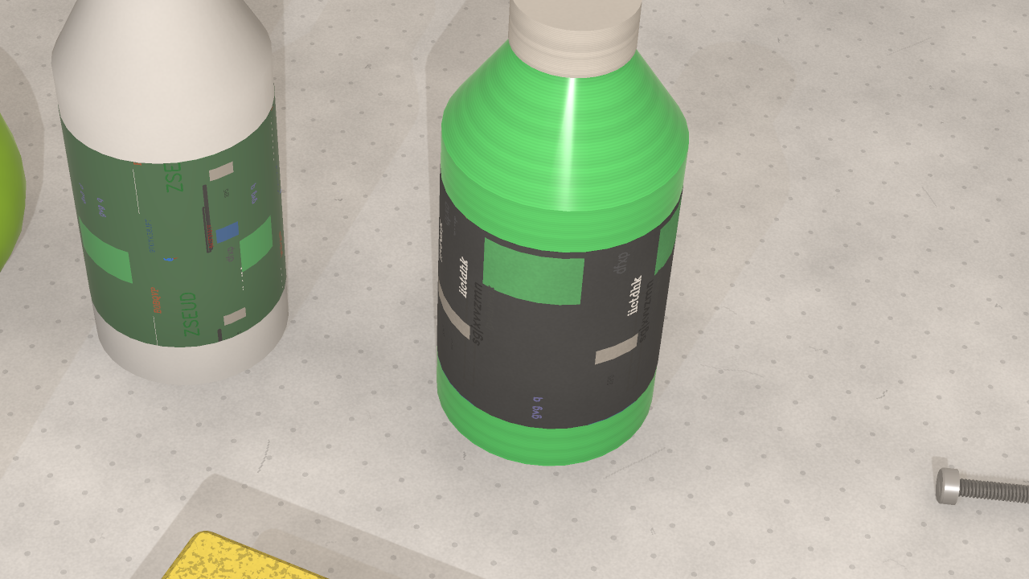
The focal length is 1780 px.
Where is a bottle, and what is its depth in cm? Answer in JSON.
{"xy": [557, 235], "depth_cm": 41.5}
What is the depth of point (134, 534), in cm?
45.1
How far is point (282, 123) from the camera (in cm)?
57.1
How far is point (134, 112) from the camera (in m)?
0.423
